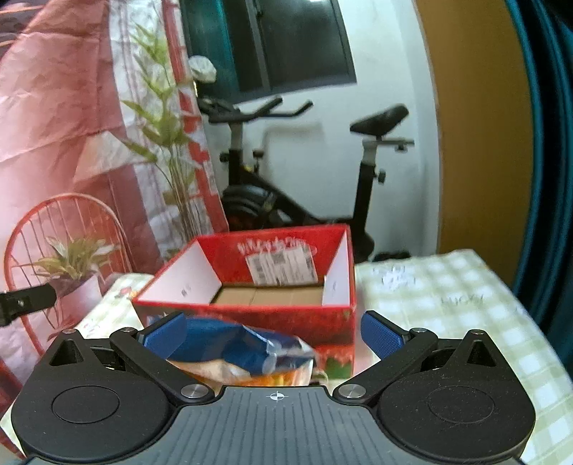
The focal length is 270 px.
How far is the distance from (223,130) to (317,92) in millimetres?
524

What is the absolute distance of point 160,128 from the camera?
818 millimetres

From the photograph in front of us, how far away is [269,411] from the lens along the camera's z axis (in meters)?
0.051

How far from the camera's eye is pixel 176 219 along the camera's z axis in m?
0.936

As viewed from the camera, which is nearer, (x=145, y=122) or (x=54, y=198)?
(x=54, y=198)

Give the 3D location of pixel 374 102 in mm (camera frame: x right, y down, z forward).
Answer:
(470, -701, 1056)

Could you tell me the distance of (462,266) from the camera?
47.4 centimetres

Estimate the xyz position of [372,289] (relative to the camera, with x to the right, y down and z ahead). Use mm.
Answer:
(188, 74, 485)

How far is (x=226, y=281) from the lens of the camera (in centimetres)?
56.1

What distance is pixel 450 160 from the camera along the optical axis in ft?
1.809

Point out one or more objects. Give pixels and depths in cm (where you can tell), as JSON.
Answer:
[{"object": "dark window", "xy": [286, 43]}, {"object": "tabletop", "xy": [447, 286], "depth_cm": 43.2}, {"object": "open red cardboard box", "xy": [265, 286], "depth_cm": 54.1}, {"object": "black exercise bike", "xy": [288, 201], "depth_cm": 116.2}]

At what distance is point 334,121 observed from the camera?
1175 mm

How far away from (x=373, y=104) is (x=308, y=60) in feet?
1.485

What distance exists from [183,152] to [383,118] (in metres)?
0.739

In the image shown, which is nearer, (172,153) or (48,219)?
(48,219)

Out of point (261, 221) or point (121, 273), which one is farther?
point (261, 221)

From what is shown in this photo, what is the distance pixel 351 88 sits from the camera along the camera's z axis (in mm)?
1067

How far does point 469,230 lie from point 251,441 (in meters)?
0.790
